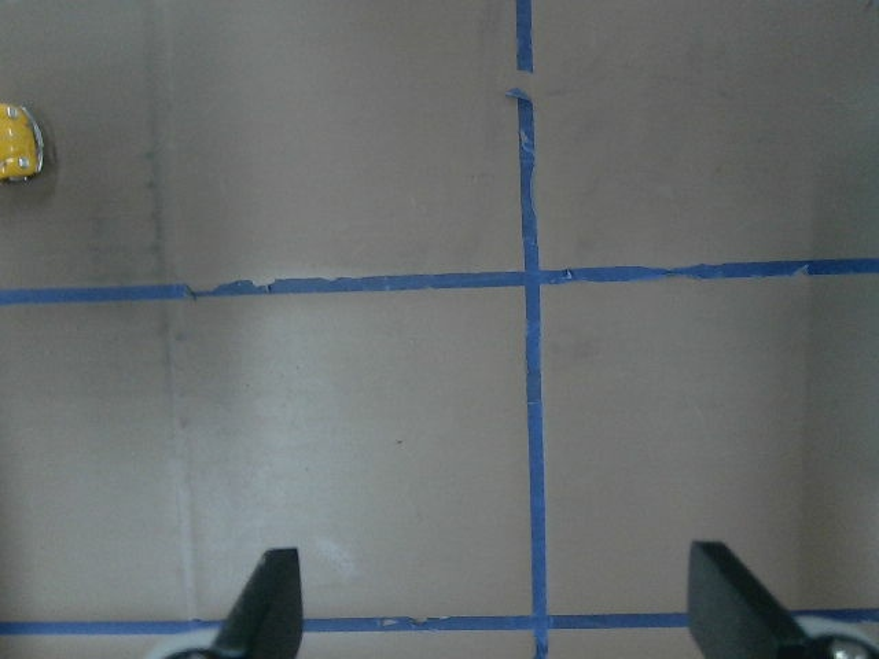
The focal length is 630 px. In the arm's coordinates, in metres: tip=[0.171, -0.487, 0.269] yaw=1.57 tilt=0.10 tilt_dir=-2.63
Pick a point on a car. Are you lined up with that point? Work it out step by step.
Car: pixel (19, 131)
Where the gripper would land: (482, 412)
Gap right in the picture ~ -0.301 m
Gap up in the picture ~ 0.192 m
Picture right, in the arm's axes = (cos(yaw), sin(yaw)) = (cos(1.57), sin(1.57)) = (0.001, 1.000)
Picture up, in the arm's axes = (-sin(yaw), cos(yaw)) = (-1.000, 0.001)
Move = gap right * picture right + gap up * picture up = -0.301 * (0.001, 1.000) + 0.192 * (-1.000, 0.001) = (-0.192, -0.301) m
Target = tip + move = (0.171, -0.487) + (-0.192, -0.301) = (-0.021, -0.788) m
Length of the move = sqrt((-0.192)**2 + (-0.301)**2) = 0.357 m
Lined up (within 0.02 m)? 0.357 >= 0.02, so no
